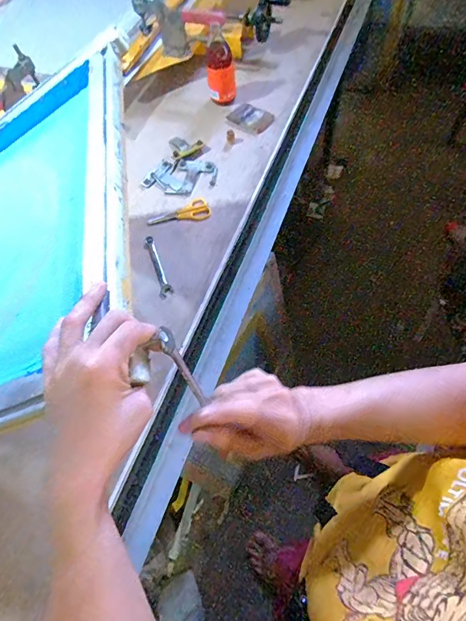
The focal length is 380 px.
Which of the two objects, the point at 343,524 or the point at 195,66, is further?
the point at 195,66

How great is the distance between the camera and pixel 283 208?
77.4 centimetres

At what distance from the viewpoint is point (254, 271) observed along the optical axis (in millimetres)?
725

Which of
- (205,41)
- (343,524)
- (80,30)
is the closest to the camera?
(343,524)

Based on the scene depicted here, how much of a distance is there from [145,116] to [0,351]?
2.491ft

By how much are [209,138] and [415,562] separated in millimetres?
874

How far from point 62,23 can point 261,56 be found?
66.0 cm

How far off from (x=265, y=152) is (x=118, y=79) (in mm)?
383

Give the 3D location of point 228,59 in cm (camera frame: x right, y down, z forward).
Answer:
(-1.1, -57.7, 86.5)

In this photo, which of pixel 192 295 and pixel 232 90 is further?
pixel 232 90

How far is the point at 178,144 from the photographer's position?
864 mm

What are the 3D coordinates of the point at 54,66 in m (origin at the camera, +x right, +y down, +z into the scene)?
(-0.515, -0.703, 1.085)

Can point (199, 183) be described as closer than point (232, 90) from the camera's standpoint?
Yes

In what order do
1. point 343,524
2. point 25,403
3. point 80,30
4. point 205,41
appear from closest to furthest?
1. point 25,403
2. point 343,524
3. point 205,41
4. point 80,30

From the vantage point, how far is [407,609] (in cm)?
28.7

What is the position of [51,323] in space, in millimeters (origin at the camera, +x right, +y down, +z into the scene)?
(-190, 13, 393)

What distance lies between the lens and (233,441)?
33.3cm

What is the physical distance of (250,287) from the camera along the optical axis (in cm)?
71.1

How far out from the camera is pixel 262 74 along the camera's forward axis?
99.0 cm

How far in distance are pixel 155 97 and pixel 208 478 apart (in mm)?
887

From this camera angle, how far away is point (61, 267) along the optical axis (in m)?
0.45

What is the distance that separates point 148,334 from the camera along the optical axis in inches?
12.10

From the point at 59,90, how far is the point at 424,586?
2.435 feet
